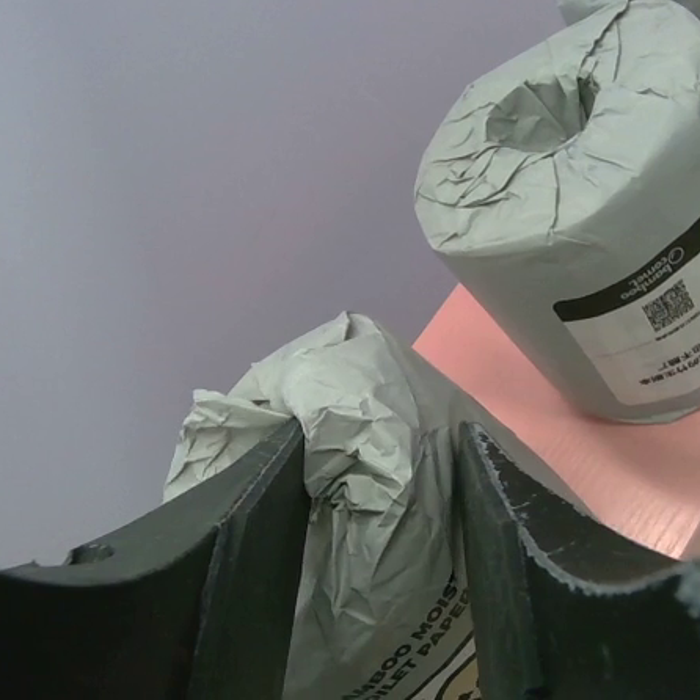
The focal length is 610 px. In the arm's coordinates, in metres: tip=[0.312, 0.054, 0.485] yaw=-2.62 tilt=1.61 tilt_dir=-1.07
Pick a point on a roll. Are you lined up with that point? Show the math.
Roll: at (589, 201)
Spot straight below the gripper: (385, 429)
Offset right in the image: about 0.062 m
Offset up in the image: about 0.049 m
Image right, in the arm's axes = (cos(yaw), sin(yaw)) = (cos(-2.62), sin(-2.62)) = (-0.867, -0.498)
Image up, in the arm's axes = (-sin(yaw), cos(yaw)) = (0.498, -0.867)
Move = offset right * image right + offset up * image up = 0.062 * (-0.867, -0.498) + 0.049 * (0.498, -0.867) = (-0.029, -0.073) m
New position = tip + move = (0.312, 0.054) + (-0.029, -0.073) = (0.283, -0.019) m
Length of the move = sqrt((-0.029)^2 + (-0.073)^2) = 0.079 m
Lined up (within 0.02 m)? 0.079 >= 0.02, so no
